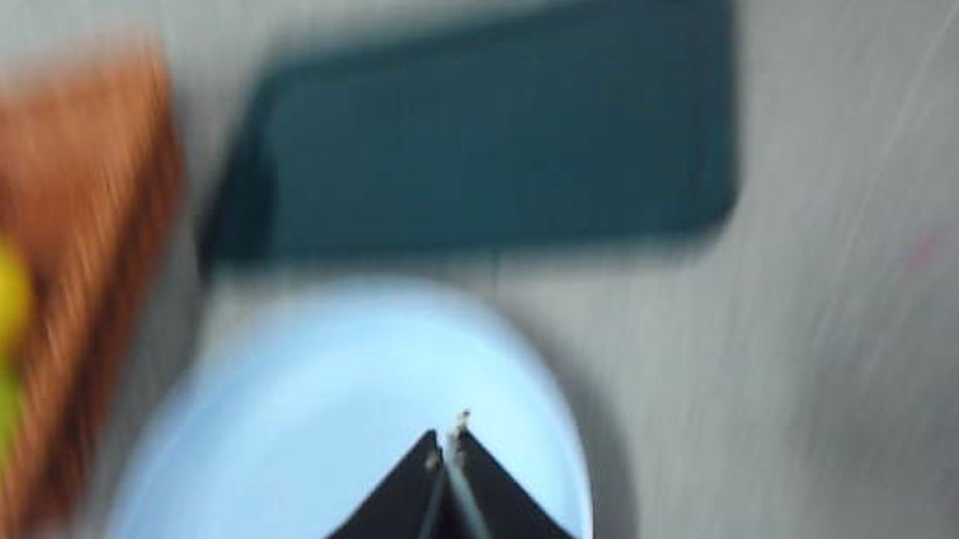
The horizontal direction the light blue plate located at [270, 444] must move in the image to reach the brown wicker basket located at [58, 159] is left.
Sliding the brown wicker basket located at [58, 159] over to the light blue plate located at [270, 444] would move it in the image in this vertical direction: down.
